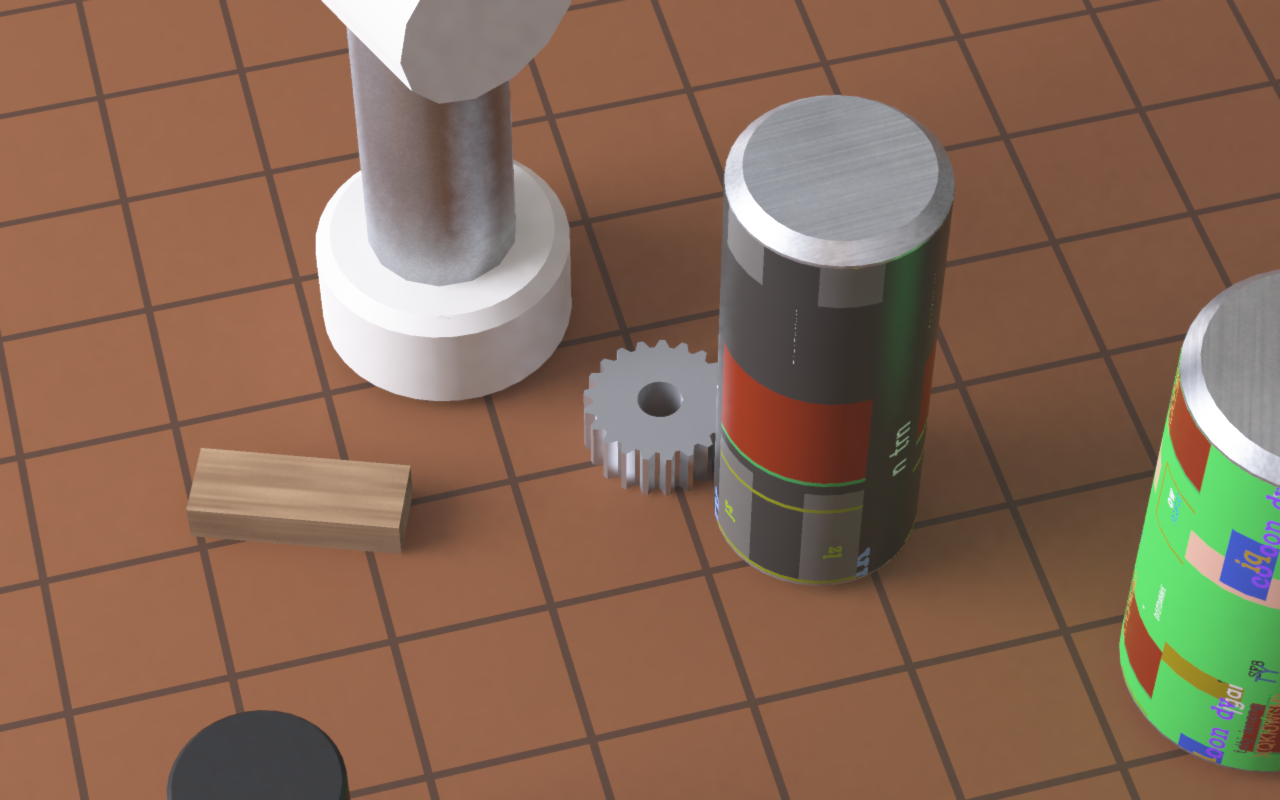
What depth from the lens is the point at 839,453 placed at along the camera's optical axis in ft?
2.536

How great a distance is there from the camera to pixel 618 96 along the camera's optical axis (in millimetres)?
929

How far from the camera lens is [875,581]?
0.823m

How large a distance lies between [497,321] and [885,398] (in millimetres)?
123

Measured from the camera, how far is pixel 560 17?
2.541 feet

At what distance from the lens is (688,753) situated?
791mm

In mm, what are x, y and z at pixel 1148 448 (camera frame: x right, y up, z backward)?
(135, -13, -850)

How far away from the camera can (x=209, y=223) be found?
2.947ft

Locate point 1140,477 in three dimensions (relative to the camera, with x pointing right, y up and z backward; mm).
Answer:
(132, -21, -844)

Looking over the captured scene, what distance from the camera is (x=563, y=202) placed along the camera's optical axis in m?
0.903

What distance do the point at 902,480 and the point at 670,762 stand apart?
9.1cm

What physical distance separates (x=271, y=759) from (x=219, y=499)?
0.137 meters

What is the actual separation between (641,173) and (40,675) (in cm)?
22.8

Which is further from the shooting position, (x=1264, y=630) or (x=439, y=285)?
(x=439, y=285)

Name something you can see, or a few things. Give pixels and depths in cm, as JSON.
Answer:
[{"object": "block", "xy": [300, 500], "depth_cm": 82.4}, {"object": "gear", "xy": [653, 417], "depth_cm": 83.6}]

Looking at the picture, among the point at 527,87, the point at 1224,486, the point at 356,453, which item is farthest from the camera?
the point at 527,87

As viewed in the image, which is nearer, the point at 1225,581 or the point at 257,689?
the point at 1225,581

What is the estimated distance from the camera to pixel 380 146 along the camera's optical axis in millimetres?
803
